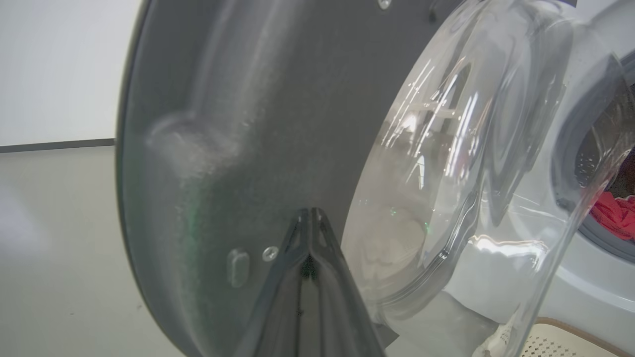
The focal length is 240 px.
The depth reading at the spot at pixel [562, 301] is 42.1 cm.
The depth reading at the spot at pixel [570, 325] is 42.6 cm.
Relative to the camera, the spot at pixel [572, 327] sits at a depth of 42.4 cm.
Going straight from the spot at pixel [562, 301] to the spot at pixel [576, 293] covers 3.2 cm.
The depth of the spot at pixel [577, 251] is 38.9 cm.
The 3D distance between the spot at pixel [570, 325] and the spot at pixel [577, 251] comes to 16.0 cm.
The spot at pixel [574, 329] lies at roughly 42.2 cm from the camera.
